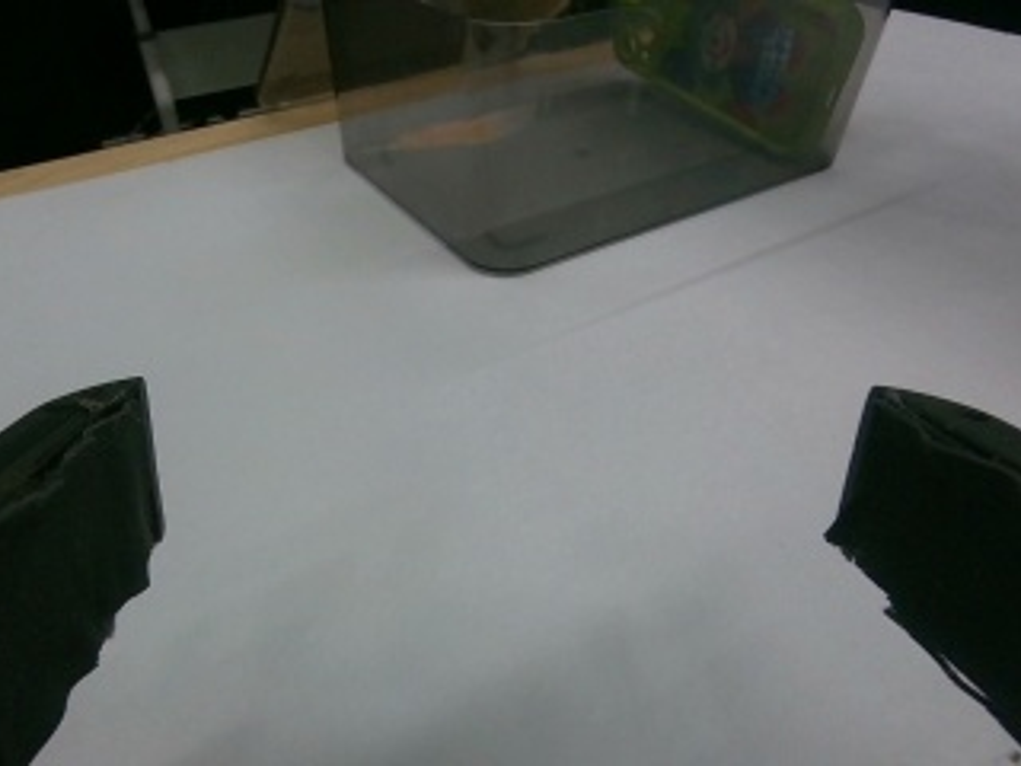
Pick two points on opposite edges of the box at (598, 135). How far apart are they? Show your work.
Physical size ≈ 25.3 cm
Edges: (342, 135), (840, 135)
Apparent size = 840 − 342 = 498 px
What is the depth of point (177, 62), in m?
1.54
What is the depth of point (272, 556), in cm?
19.2
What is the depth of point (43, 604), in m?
0.07
